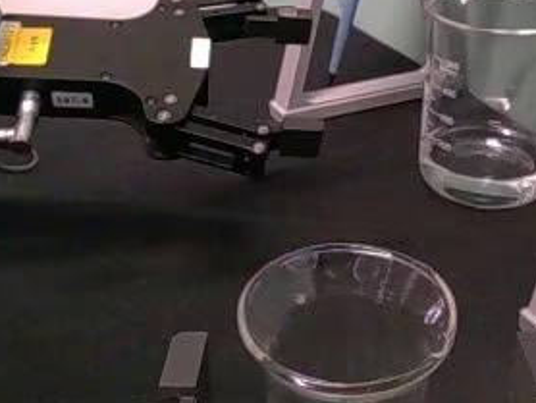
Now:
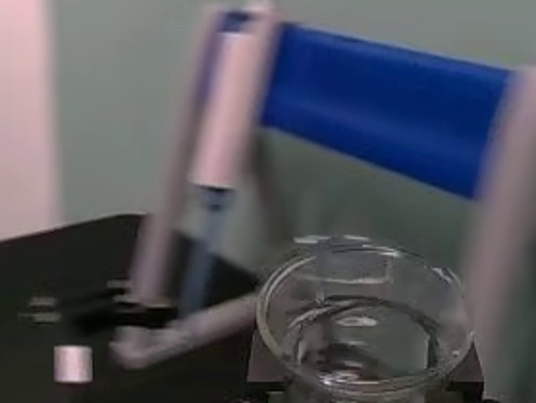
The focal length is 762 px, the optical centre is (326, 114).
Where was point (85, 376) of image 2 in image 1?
[209, 66]
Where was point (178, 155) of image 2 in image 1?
out of view
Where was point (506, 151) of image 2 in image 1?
out of view
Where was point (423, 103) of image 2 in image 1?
out of view
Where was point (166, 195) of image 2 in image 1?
out of view
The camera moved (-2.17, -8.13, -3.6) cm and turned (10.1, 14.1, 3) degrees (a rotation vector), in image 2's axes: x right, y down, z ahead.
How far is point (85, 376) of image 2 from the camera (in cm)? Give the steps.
Same point in image 1: (209, 66)
Lens distortion: small
With the camera's turn undone = (209, 66) rotated by (-10.1, -14.1, -3) degrees = (5, 215)
Shift in y = 215 - 376 = -161 px
Pixels from centre = 215 - 114 = 101 px
Depth = (focal length * move down - pixels from centre * move ahead) / shift = (762 * (-8.13) - 101 * (-3.6)) / (-161) = (-6195.06 - (-363.6)) / (-161) = -5831.46 / (-161) = 36.2 cm
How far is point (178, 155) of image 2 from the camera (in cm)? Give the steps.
Same point in image 1: out of view, so can't triangulate
Depth by eye ≈ 54.6 cm
